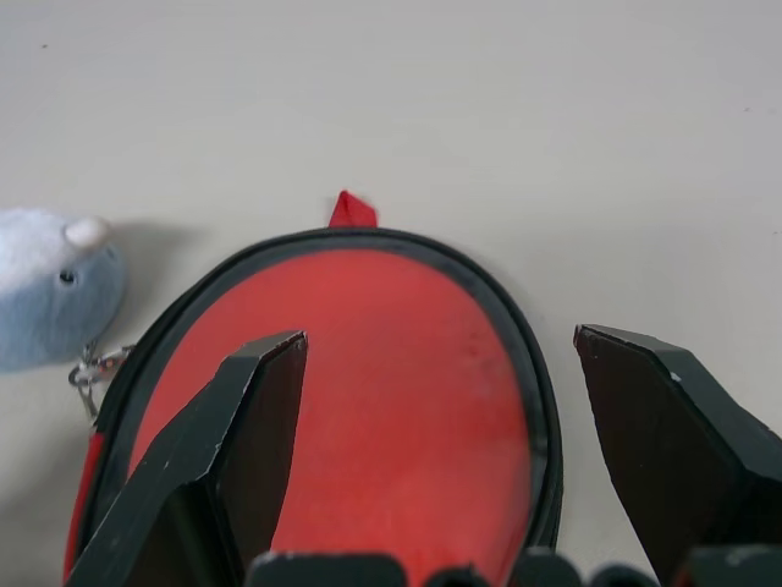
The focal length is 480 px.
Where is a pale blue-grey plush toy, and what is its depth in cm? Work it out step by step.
Pixel: (64, 278)
Opposite edges: (62, 218), (62, 360)
Span in pixels = 360 - 218 = 142 px
Physical span ≈ 6.2 cm
Depth = focal length × physical span / span in pixels = 480 × 6.2 / 142 = 21.0 cm
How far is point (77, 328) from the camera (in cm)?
20.6
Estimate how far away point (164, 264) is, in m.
0.25
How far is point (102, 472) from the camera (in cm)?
17.8
